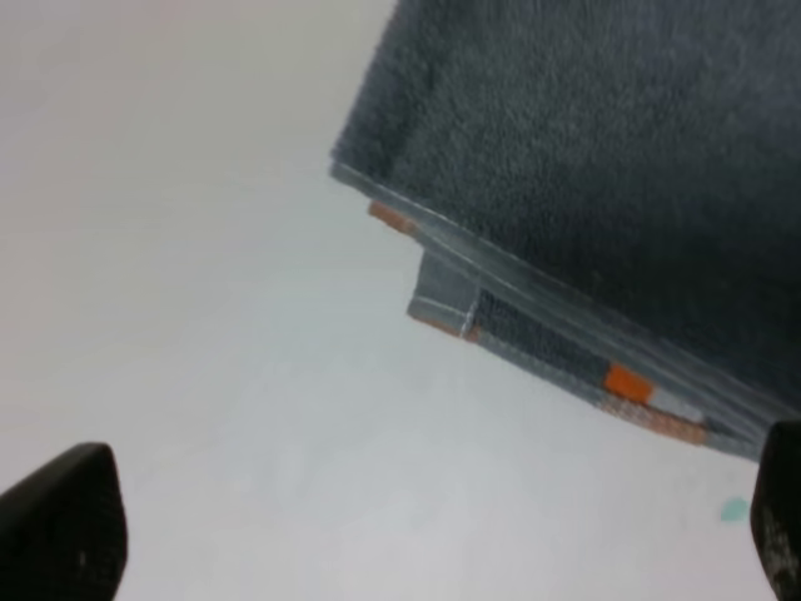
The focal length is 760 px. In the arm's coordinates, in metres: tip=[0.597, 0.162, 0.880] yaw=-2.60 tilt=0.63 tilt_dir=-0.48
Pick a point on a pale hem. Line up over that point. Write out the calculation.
Pale hem: pixel (526, 282)
Where the gripper would land: (547, 449)
Gap right in the picture ≈ 0.006 m (as if seen from straight overhead; perspective puts the point's pixel left of the landing spot)
Gap up in the picture ≈ 0.042 m
Picture right, in the arm's axes = (cos(yaw), sin(yaw)) = (cos(-2.60), sin(-2.60)) = (-0.857, -0.516)
Picture up, in the arm's axes = (-sin(yaw), cos(yaw)) = (0.516, -0.857)
Move = gap right × picture right + gap up × picture up = 0.006 × (-0.857, -0.516) + 0.042 × (0.516, -0.857) = (0.017, -0.039) m
Goal = tip + move = (0.597, 0.162) + (0.017, -0.039) = (0.614, 0.123) m
Distance to move = √(0.017² + (-0.039)²) = 0.043 m
Lined up already (within 0.02 m)? 0.043 ≥ 0.02, so no
